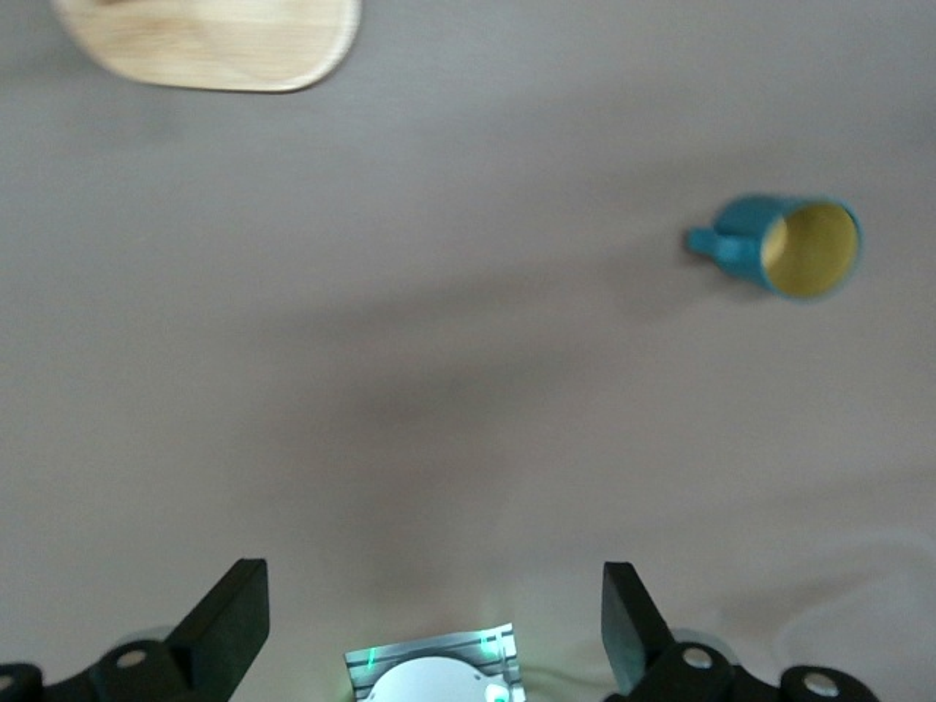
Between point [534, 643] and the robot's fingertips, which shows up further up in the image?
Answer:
the robot's fingertips
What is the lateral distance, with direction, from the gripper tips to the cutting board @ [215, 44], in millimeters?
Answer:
187 millimeters to the left
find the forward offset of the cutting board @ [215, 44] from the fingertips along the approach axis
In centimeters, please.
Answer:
29.1 centimeters
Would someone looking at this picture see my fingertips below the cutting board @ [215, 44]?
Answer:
yes
